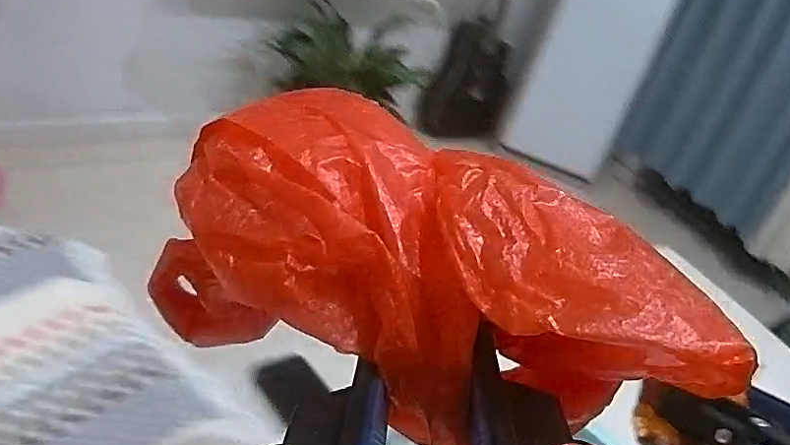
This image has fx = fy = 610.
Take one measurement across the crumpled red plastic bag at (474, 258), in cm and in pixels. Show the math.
Real size ≈ 5.8 cm
Edges: (396, 431), (518, 163)
Size in the image = sqrt((518 - 396)^2 + (431 - 163)^2) = 294 px
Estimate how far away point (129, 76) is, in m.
1.674
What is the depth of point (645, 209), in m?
2.707
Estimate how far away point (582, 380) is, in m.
0.104
